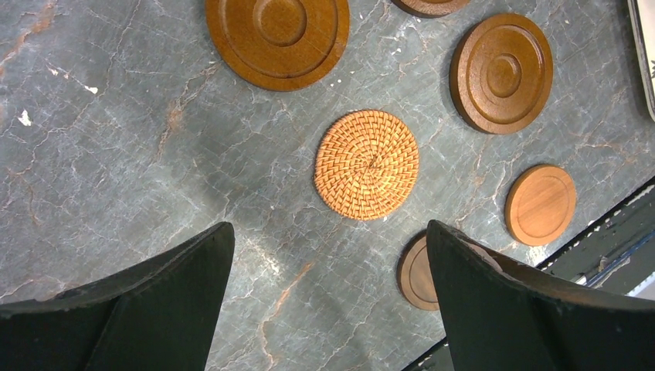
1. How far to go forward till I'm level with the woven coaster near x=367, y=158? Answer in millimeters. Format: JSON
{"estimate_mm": 126}
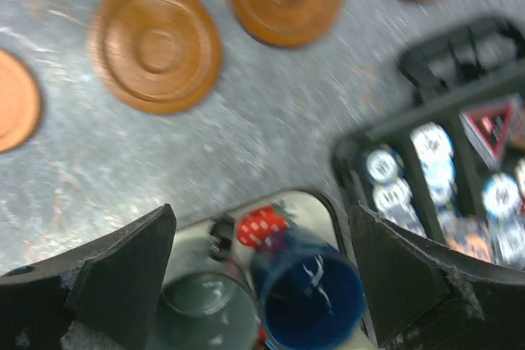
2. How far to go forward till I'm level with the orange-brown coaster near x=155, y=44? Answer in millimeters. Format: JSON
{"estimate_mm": 179}
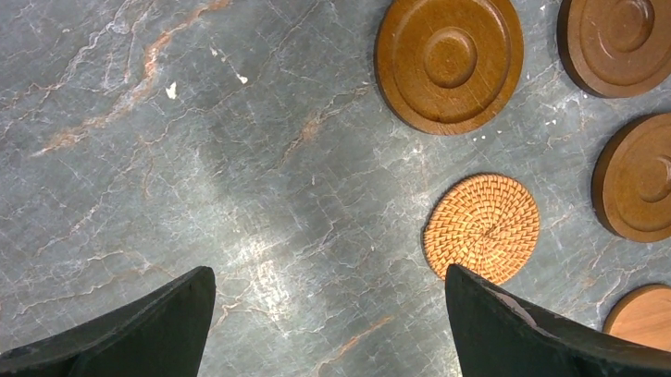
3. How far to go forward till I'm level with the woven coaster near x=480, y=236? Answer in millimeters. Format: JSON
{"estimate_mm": 116}
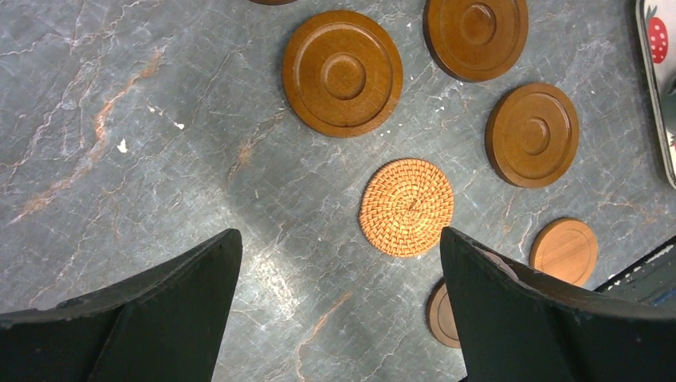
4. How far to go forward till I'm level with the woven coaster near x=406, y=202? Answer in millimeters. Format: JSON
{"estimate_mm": 126}
